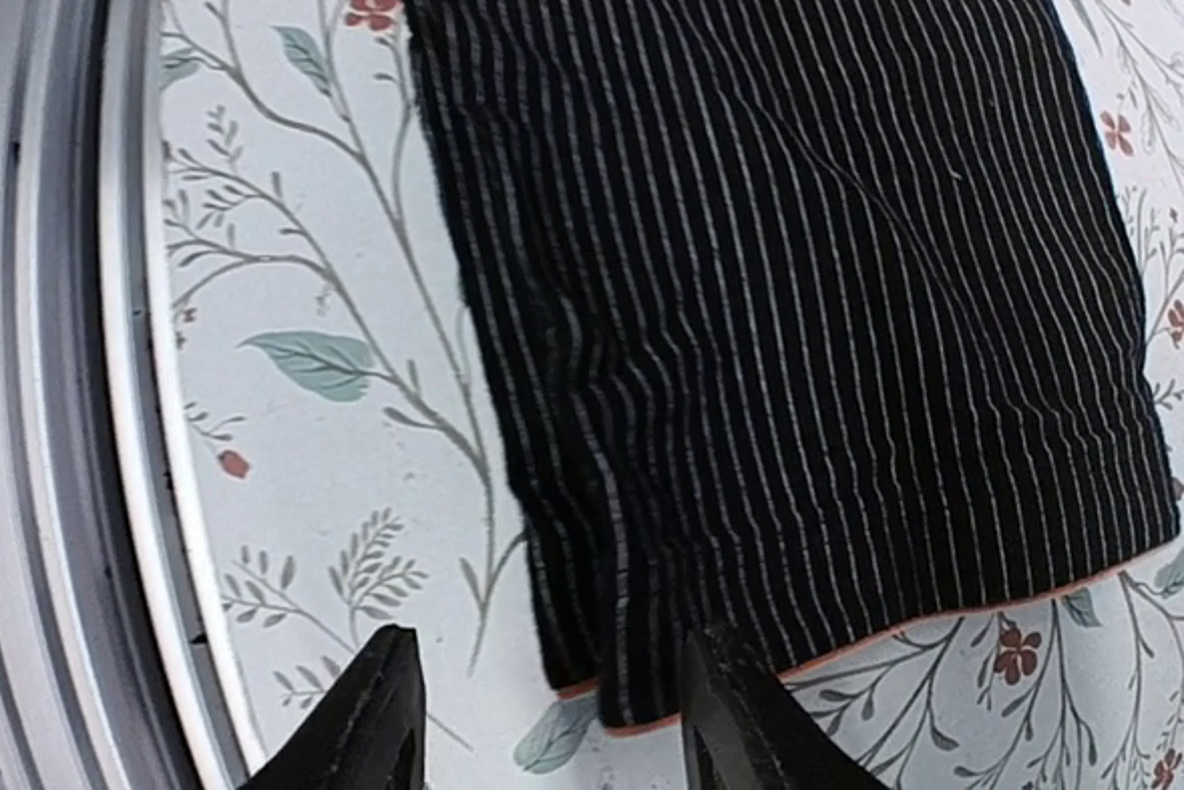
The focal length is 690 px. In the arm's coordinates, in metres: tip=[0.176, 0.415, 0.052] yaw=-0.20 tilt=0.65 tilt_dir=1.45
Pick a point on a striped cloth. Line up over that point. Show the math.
Striped cloth: pixel (807, 298)
Where the gripper would land: (565, 592)
Offset right in the image ≈ 0.053 m
Offset up in the image ≈ 0.060 m
Image right, in the arm's axes = (cos(yaw), sin(yaw)) = (cos(-0.20), sin(-0.20)) = (0.980, -0.199)
Image up, in the arm's axes = (-sin(yaw), cos(yaw)) = (0.199, 0.980)
Move = offset right × image right + offset up × image up = 0.053 × (0.980, -0.199) + 0.060 × (0.199, 0.980) = (0.064, 0.048) m
New position = tip + move = (0.176, 0.415) + (0.064, 0.048) = (0.240, 0.463) m
Distance to move = √(0.064² + 0.048²) = 0.080 m
Lined up before moving (within 0.02 m)? 0.080 ≥ 0.02, so no
